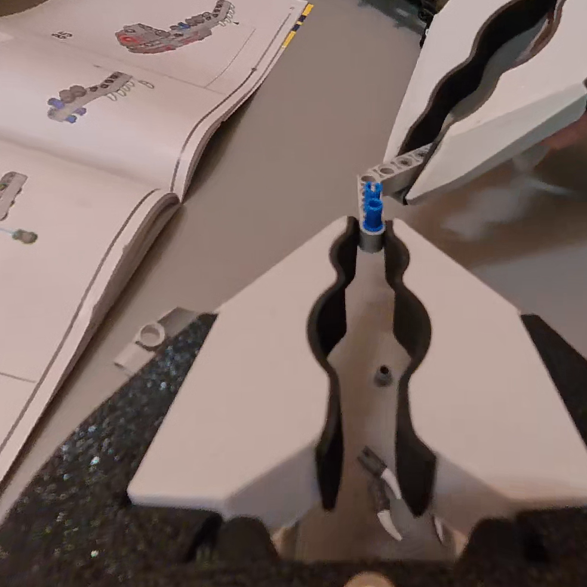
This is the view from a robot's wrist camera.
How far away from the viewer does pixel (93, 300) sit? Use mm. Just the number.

178

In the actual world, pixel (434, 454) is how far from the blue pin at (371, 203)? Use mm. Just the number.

84

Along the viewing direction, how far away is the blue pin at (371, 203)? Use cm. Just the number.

13.5

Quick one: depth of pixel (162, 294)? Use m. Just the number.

0.196

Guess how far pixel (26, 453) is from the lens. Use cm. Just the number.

16.5

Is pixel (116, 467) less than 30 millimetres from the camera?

No.

